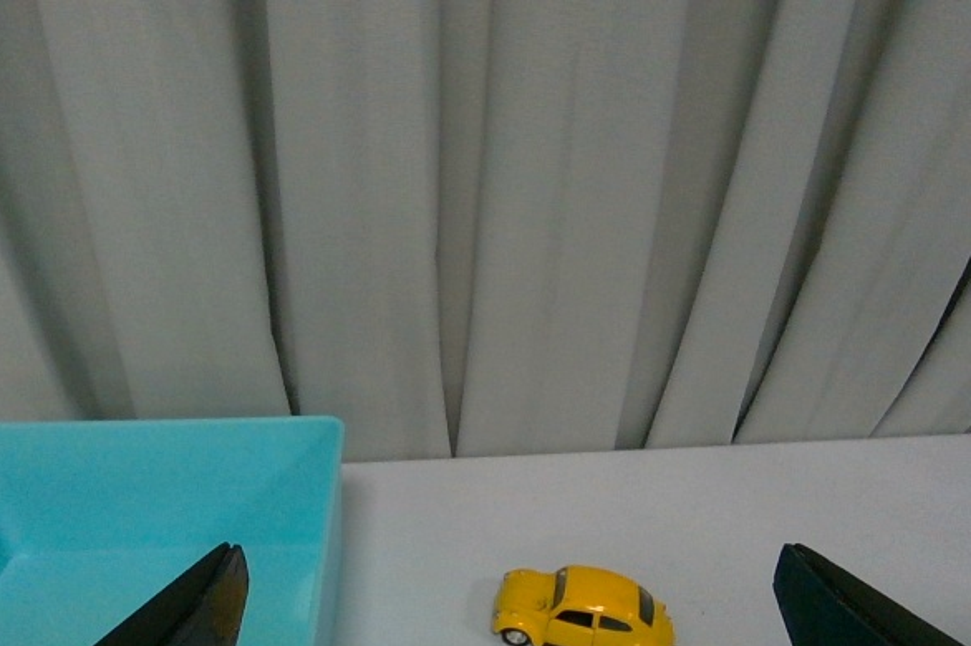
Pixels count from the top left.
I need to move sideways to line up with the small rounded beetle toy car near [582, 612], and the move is 7 centimeters to the right.
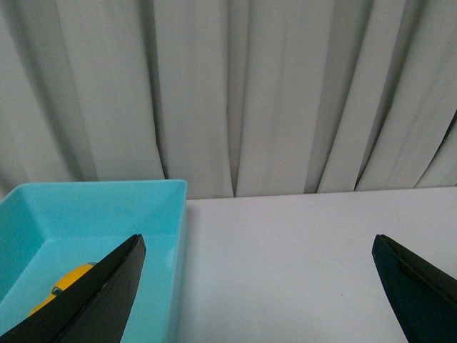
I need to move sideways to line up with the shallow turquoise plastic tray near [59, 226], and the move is 27 centimeters to the left.
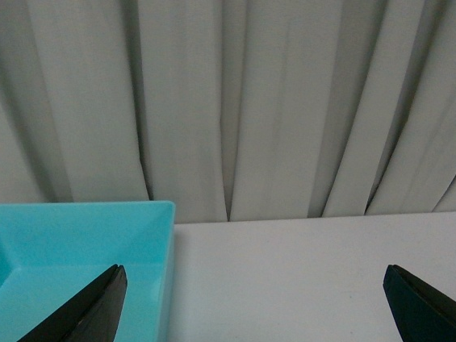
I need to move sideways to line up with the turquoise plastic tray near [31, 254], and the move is 27 centimeters to the left.
